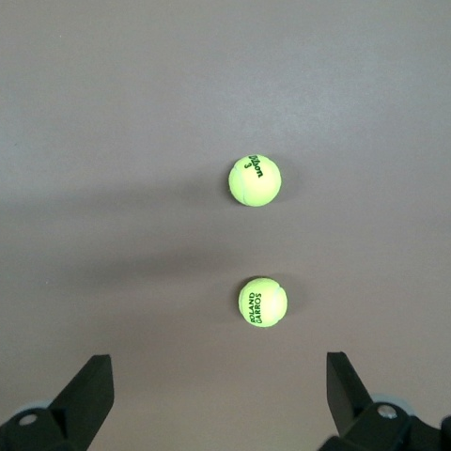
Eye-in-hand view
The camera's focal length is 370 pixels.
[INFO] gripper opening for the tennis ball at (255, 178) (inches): 3
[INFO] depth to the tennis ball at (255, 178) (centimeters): 45
